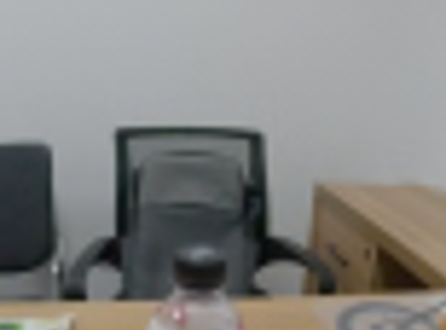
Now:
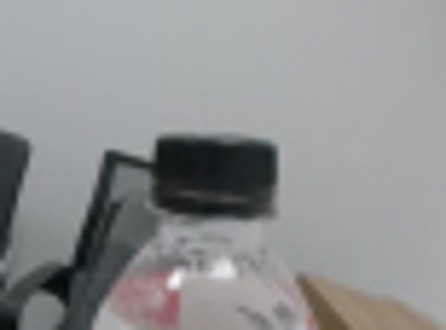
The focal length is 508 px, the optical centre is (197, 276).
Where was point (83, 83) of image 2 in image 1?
[76, 78]
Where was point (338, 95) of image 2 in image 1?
[304, 15]
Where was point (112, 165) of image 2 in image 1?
[124, 140]
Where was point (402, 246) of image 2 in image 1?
[406, 132]
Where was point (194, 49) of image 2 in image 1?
[162, 17]
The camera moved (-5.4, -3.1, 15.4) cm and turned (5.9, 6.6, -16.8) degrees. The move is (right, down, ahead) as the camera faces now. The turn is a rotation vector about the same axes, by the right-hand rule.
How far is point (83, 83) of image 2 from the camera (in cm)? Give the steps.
Match in image 1: (76, 78)
Lens distortion: too large to triangulate
Depth by eye ≈ 143.3 cm
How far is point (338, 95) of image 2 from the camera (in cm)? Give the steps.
Match in image 1: (304, 15)
Lens distortion: too large to triangulate
Depth by eye ≈ 156.0 cm
